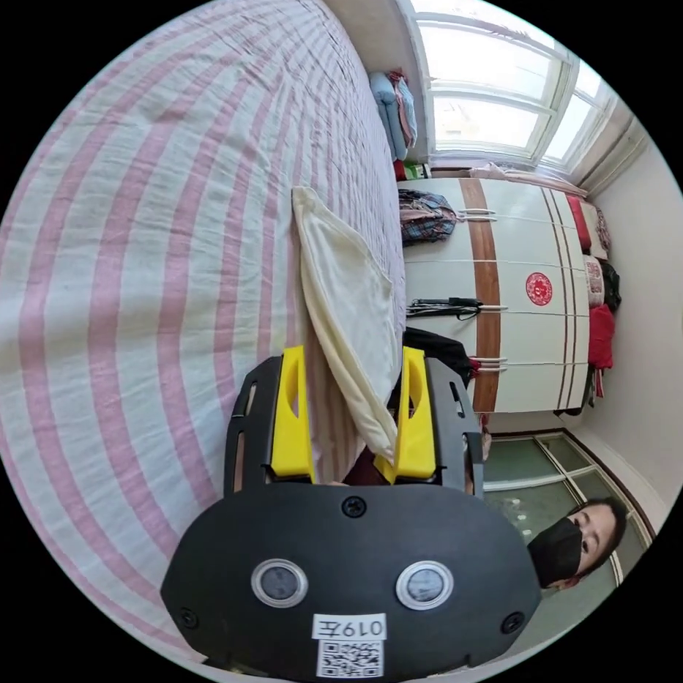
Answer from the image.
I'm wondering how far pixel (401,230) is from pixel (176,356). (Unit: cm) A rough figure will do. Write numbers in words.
Three hundred thirty centimetres

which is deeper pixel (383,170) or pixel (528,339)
Pixel (528,339)

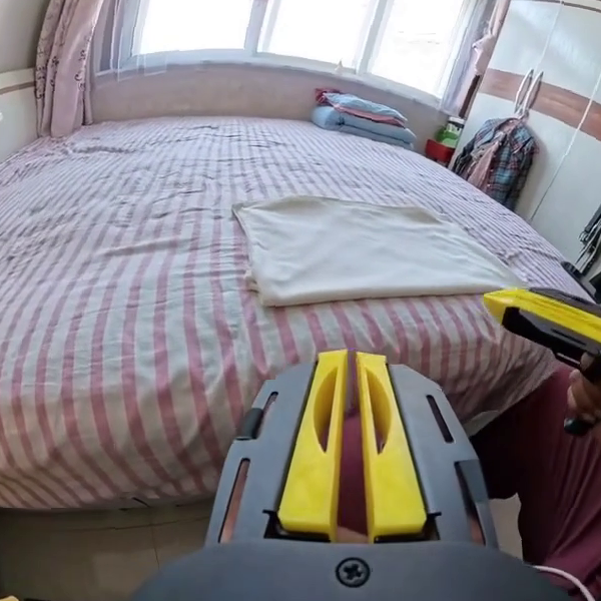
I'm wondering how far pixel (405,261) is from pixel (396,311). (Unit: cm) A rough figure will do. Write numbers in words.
Twenty-five centimetres

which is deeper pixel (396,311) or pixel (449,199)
Pixel (449,199)

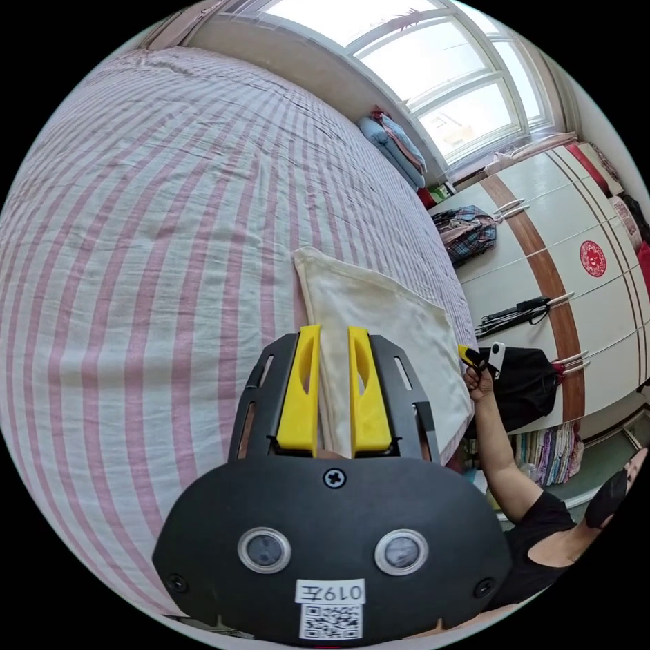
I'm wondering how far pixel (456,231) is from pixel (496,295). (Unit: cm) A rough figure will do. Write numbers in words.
One hundred fifteen centimetres

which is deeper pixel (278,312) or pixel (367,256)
Pixel (367,256)

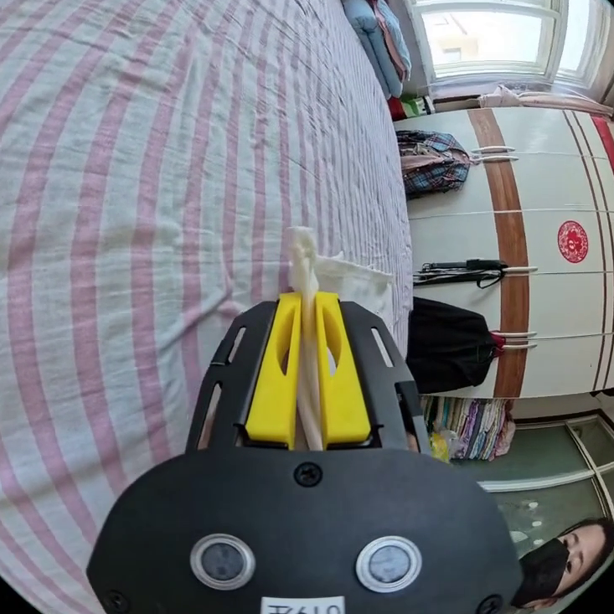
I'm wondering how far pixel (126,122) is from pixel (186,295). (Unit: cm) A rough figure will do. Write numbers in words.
Twenty-one centimetres

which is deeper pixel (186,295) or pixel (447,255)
Pixel (447,255)

